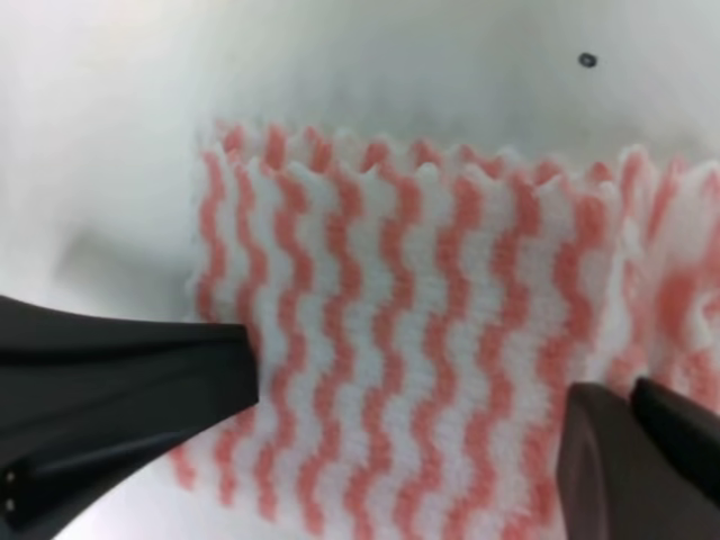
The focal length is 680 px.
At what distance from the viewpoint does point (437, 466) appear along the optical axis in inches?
5.98

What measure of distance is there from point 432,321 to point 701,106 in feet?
0.232

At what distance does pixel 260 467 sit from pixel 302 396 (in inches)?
0.93

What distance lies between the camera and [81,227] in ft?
0.688

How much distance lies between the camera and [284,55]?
0.583ft

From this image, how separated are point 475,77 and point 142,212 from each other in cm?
10.1

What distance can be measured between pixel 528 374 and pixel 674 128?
0.193ft

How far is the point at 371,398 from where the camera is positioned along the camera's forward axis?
0.517 feet

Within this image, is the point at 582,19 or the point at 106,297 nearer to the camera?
the point at 582,19

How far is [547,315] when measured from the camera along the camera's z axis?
0.141 metres

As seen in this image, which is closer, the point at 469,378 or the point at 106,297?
the point at 469,378

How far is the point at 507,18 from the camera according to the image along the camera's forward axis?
0.157m

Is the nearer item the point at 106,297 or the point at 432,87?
the point at 432,87

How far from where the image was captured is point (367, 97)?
17.1 cm

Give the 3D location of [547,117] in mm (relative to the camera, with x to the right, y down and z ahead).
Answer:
(44, -38, 153)

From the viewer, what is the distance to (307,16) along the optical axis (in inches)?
6.86

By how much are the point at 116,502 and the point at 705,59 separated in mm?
192

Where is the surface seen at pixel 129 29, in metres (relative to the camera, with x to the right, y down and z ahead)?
(-0.061, -0.073, 0.195)

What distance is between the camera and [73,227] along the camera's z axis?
0.692ft

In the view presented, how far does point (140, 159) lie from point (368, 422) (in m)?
0.102

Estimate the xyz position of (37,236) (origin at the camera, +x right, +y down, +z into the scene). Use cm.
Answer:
(-9.8, -1.7, 21.7)
